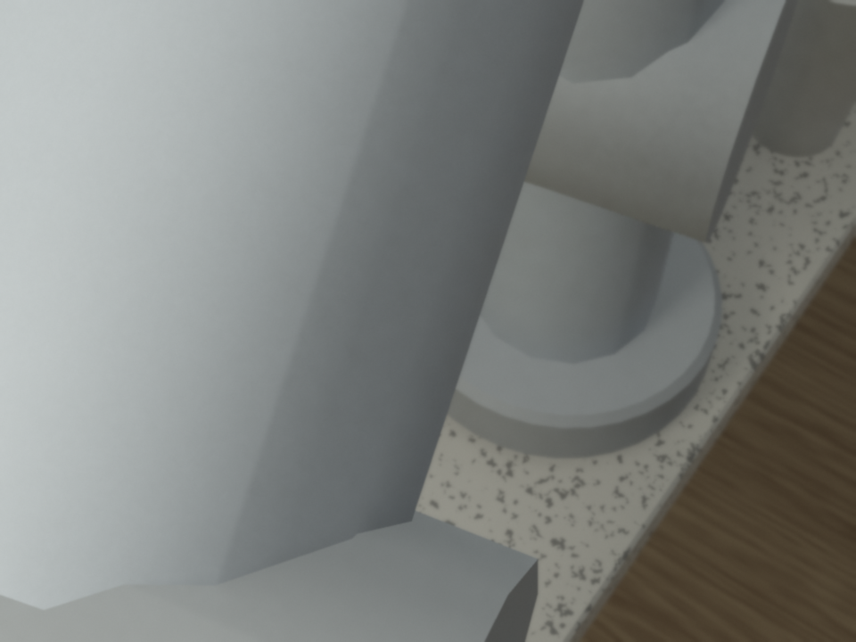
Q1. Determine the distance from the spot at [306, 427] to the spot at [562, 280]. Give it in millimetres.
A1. 400

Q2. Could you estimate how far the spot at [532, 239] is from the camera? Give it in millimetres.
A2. 557

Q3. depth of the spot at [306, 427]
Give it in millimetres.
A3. 179

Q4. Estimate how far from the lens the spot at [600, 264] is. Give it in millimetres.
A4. 561

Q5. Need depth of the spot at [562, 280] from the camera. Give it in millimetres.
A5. 571

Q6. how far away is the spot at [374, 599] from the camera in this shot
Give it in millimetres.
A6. 179

